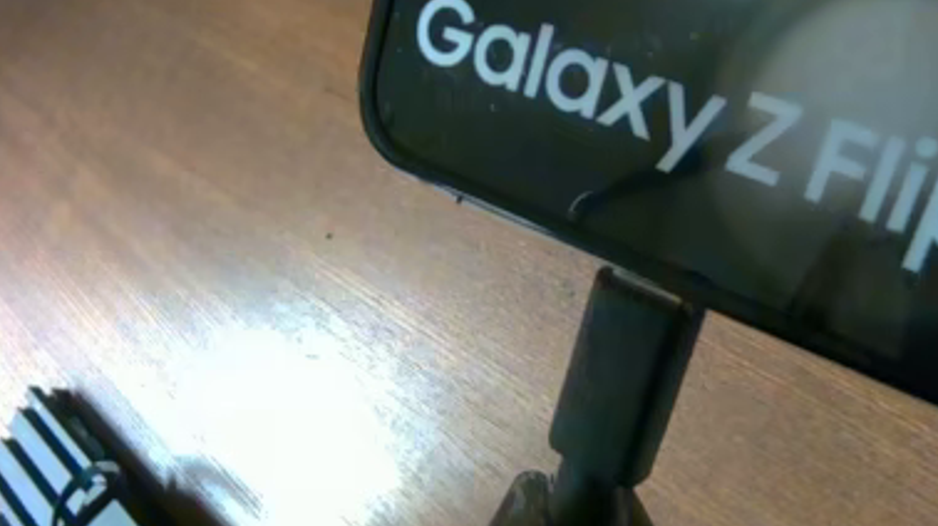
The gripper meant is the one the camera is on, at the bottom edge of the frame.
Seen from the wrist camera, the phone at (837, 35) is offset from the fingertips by 2 cm to the right.
